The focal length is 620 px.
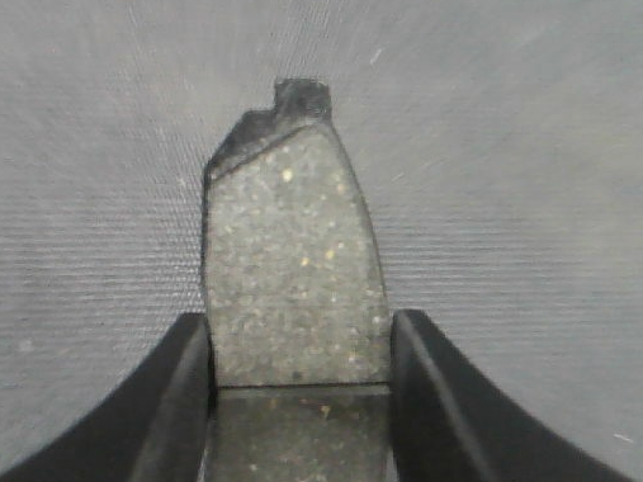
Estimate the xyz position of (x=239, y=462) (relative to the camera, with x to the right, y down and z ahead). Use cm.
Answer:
(-1.5, 3.9, 11.4)

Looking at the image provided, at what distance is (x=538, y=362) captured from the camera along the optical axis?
9.04 inches

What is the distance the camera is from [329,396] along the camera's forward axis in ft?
0.371

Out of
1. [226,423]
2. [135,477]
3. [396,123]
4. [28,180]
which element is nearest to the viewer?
[135,477]

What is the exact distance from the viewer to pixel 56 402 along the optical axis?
20.2cm

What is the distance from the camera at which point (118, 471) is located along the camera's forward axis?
0.068 meters

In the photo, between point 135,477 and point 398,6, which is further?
point 398,6

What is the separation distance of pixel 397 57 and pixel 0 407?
18.0cm

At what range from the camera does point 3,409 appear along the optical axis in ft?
0.656

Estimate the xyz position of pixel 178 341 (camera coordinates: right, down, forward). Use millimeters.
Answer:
(-24, 17, 104)

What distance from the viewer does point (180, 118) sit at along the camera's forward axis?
0.712 feet

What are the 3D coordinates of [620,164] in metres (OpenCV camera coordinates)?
(0.114, -0.030, 0.243)

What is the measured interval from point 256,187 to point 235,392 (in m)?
0.037

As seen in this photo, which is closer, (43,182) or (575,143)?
(43,182)

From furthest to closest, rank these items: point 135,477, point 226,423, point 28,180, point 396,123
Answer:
point 396,123 > point 28,180 > point 226,423 > point 135,477

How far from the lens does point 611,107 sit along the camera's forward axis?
0.245 meters

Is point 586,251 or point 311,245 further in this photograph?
point 586,251

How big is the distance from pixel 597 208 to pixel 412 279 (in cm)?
7.7

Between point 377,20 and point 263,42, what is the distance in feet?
0.146

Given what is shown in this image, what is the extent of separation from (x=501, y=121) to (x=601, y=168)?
4.2 centimetres

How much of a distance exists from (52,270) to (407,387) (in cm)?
14.4

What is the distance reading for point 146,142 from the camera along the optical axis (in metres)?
0.214

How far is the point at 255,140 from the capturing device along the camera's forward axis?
0.121 metres
